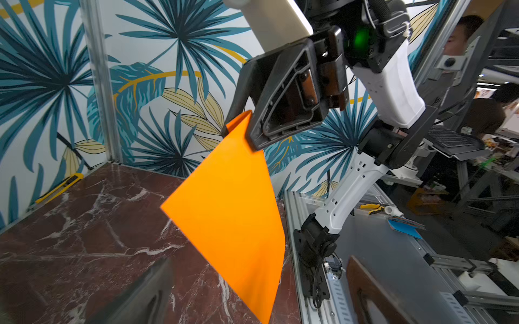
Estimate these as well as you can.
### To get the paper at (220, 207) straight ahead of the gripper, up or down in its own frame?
Up.

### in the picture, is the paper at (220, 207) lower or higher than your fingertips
Higher.

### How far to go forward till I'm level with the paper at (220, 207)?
0.015 metres.

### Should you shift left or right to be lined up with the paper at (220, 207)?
Left.

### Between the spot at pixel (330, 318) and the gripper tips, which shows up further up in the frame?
The gripper tips.

